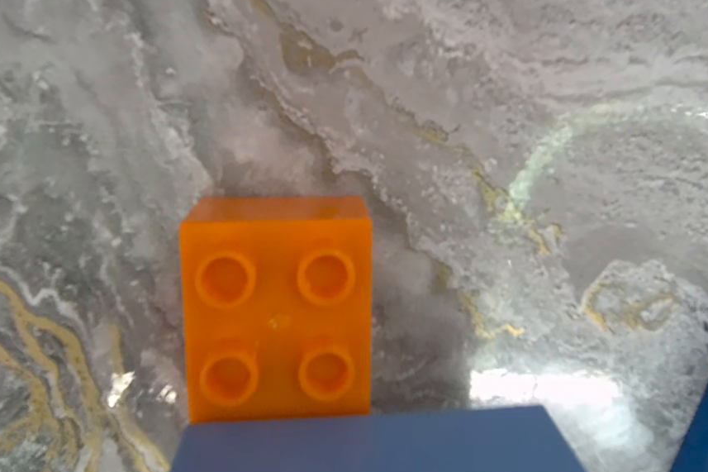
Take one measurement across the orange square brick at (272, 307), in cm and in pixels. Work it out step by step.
Actual size ≈ 3.1 cm
Endpoints: (184, 310), (371, 304)
Apparent size = √((371 − 184)² + (310 − 304)²) = 187 px
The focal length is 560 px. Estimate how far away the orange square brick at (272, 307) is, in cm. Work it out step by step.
Distance from the camera = focal length × actual size ÷ apparent size = 560 × 3.1 ÷ 187 = 9.3 cm
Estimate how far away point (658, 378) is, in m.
0.128
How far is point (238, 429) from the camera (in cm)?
9.3
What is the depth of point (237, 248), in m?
0.091
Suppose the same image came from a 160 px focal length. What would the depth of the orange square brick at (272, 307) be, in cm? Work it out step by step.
Distance from the camera = focal length × actual size ÷ apparent size = 160 × 3.1 ÷ 187 = 2.7 cm
